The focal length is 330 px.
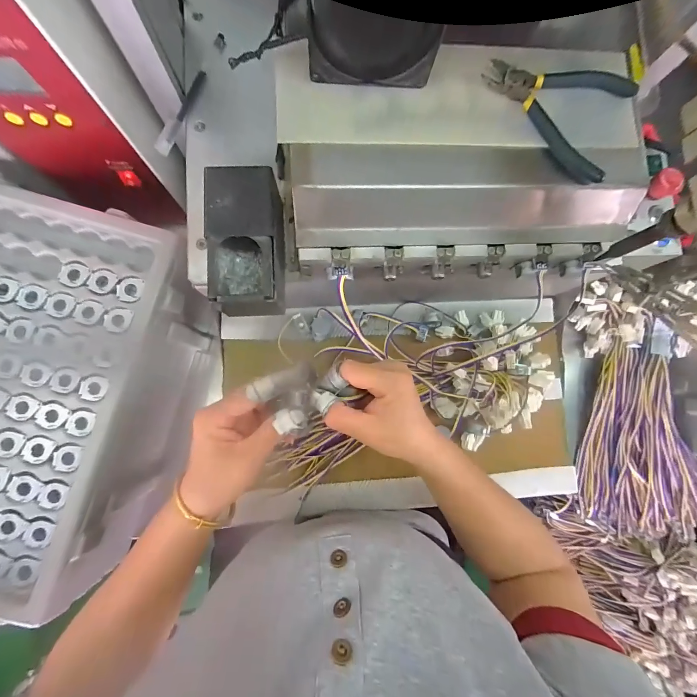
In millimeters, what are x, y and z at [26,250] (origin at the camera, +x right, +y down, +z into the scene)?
(-346, -105, 356)

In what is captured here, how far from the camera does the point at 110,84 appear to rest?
0.935ft

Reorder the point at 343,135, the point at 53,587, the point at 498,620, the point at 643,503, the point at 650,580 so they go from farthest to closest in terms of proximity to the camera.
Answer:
the point at 650,580 > the point at 643,503 > the point at 53,587 > the point at 343,135 > the point at 498,620

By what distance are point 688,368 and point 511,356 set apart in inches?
13.00

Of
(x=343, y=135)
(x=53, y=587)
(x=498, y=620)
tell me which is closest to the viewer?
(x=498, y=620)

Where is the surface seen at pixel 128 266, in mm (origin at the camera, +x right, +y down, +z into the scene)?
(-240, -89, 361)

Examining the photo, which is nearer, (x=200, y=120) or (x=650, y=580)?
(x=200, y=120)

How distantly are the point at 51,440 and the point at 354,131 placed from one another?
40.4 cm

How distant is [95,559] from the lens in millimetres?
340

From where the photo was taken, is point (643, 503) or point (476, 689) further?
point (643, 503)

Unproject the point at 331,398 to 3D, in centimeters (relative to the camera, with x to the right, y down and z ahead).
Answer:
(-1.3, 3.8, 25.2)

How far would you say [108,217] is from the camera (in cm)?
35.9

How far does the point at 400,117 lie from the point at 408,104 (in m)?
0.01

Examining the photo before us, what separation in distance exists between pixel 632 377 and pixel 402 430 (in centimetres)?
43.8

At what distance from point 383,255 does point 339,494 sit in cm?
32.1

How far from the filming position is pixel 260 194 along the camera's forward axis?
27.3 centimetres

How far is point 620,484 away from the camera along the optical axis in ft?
1.62

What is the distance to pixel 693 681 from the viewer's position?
24.73 inches

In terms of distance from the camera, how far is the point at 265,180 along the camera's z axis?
27.2cm

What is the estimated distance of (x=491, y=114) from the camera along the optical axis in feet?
0.88

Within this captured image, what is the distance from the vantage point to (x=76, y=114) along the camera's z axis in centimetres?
28.5

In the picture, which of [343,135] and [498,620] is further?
[343,135]

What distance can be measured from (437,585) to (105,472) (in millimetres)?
324
